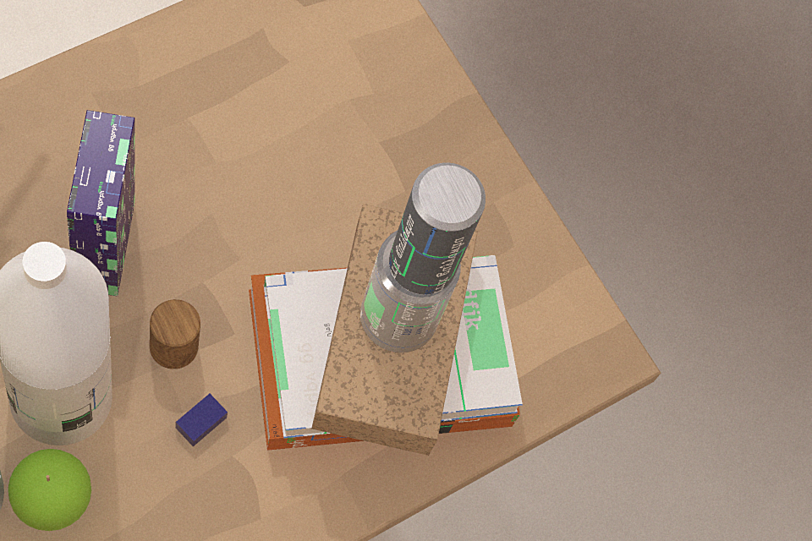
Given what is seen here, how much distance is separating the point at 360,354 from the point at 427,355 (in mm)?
56

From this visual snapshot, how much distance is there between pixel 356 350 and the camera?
1.487m

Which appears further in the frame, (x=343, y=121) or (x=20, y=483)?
(x=343, y=121)

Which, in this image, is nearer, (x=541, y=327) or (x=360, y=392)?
(x=360, y=392)

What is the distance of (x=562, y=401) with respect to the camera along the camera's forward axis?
161.2 centimetres

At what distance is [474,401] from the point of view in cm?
153.7

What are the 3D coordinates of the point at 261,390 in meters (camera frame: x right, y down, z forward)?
(-0.127, 0.105, 1.575)

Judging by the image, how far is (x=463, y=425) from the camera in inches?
61.82

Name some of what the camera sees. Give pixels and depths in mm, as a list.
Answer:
- can [436,227]: 1261 mm
- cylinder [174,334]: 1519 mm

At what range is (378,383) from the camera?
1479 mm

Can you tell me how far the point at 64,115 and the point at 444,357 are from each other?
0.436m

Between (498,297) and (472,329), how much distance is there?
39 mm

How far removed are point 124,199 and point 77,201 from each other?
0.067m

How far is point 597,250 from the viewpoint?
2466mm

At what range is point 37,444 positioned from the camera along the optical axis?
5.021 ft

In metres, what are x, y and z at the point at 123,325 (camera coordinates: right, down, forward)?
(-0.250, 0.048, 1.581)

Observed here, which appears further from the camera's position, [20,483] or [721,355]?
[721,355]

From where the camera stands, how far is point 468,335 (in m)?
1.559
